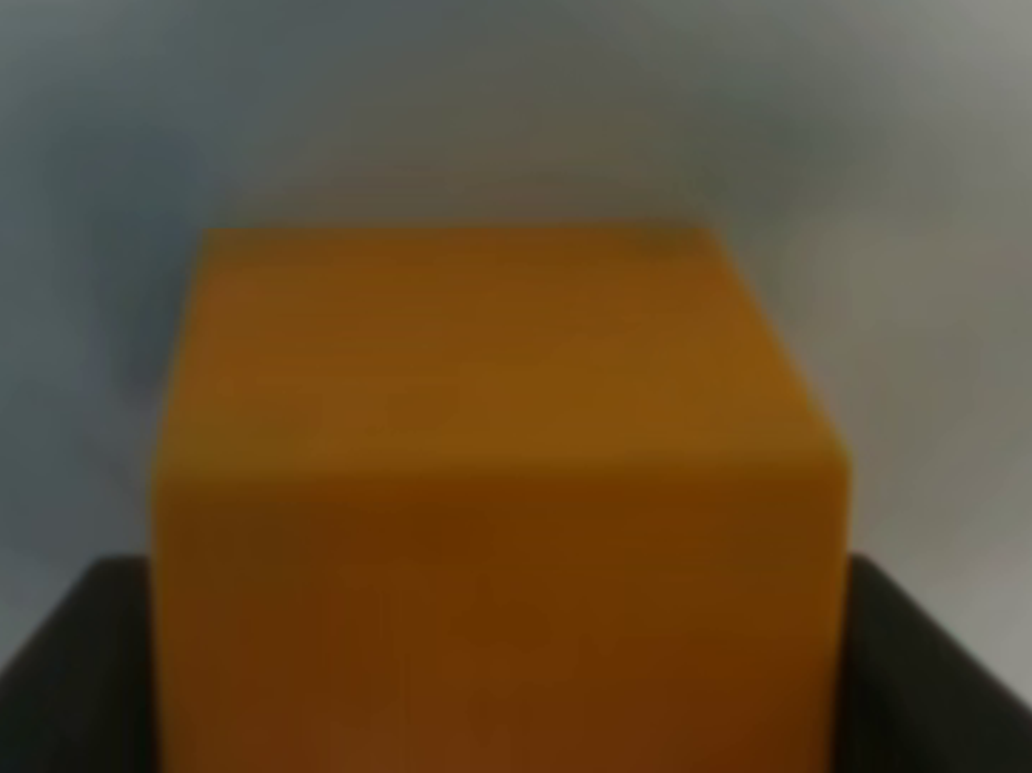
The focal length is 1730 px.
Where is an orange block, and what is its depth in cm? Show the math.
Pixel: (503, 494)
Opposite edges: (155, 546), (845, 546)
Size in pixels = 845 - 155 = 690 px
Real size ~ 4.0 cm
Depth = focal length * real size / size in pixels = 1730 * 4.0 / 690 = 10.0 cm
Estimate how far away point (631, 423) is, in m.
0.105
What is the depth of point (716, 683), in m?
0.104
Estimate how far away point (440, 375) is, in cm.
11.1
